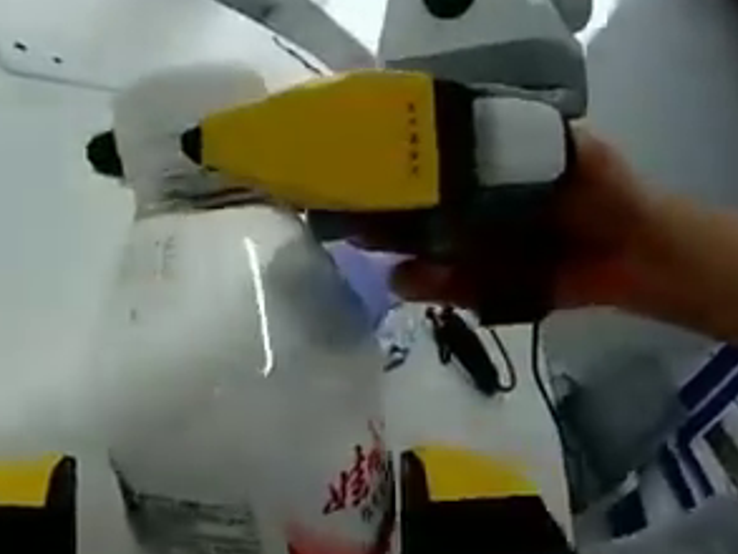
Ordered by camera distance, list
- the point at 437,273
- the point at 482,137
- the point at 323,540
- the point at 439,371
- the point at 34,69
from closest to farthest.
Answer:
1. the point at 323,540
2. the point at 482,137
3. the point at 437,273
4. the point at 34,69
5. the point at 439,371

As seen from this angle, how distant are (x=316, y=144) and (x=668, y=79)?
2.785 metres

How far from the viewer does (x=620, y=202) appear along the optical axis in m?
0.199

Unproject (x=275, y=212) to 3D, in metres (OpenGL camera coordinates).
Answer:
(-0.018, 0.013, -0.102)

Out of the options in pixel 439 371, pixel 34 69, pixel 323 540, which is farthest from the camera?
pixel 439 371

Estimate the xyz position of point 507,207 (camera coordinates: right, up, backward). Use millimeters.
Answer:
(41, 19, -151)

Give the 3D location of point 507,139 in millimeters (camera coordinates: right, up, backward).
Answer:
(35, 32, -123)

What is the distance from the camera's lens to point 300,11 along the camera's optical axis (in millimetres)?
2557

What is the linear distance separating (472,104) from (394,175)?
3.6cm

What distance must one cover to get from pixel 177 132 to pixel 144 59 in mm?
469

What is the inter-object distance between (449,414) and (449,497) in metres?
0.338

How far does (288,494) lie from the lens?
8.6cm

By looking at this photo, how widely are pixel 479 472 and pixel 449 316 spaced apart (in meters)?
0.447

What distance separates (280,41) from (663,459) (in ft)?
7.220

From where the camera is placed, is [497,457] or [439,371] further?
[439,371]

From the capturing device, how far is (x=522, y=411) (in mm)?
594

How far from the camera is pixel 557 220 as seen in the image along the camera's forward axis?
0.652 feet

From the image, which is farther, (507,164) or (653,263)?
(653,263)

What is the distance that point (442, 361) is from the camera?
493 mm

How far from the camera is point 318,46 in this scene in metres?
2.581

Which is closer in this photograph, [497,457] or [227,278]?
[227,278]

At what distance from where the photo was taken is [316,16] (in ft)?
8.362

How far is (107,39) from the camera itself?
437 mm
